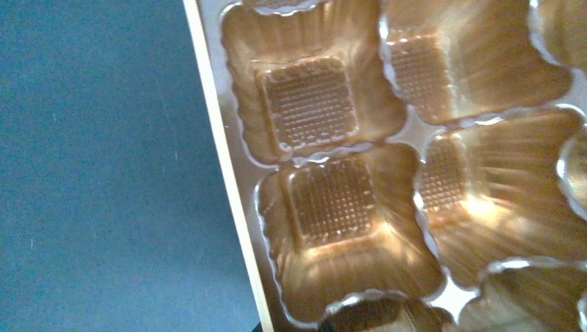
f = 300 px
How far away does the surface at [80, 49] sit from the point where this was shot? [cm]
12.2 cm

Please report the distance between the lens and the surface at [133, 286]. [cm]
12.7 cm

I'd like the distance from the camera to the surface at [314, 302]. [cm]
9.7 cm

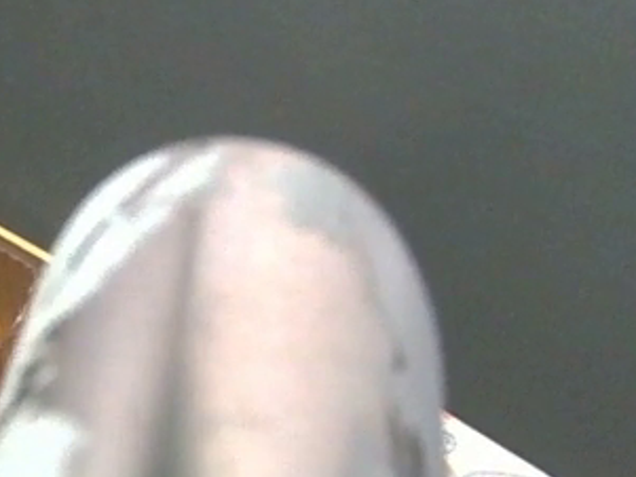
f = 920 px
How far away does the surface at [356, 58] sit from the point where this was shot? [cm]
43.7 cm

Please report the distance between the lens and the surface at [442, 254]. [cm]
36.2 cm

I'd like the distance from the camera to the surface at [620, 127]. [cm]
42.0 cm

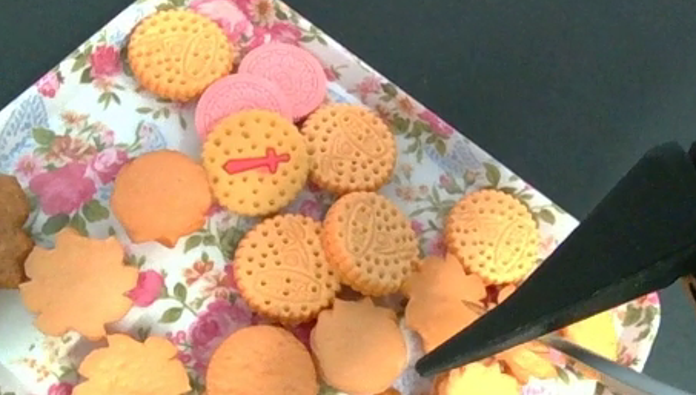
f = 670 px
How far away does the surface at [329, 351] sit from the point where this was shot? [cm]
27.9 cm

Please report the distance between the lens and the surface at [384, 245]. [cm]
30.0 cm

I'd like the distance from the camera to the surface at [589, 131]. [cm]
37.1 cm

